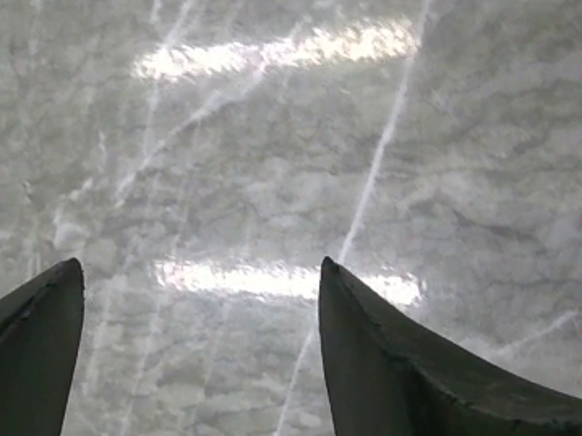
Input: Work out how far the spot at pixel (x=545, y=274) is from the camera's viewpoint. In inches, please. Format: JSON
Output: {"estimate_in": 9.4}
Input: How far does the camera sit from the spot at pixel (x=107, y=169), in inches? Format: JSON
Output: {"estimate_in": 11.9}
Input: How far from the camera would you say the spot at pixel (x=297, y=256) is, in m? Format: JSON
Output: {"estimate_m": 0.273}
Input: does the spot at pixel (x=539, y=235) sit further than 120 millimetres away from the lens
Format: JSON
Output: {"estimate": true}
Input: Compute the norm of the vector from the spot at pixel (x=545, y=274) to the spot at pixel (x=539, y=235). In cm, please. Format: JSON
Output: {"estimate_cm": 1.4}
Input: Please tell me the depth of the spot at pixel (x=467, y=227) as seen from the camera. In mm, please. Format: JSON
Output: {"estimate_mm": 245}
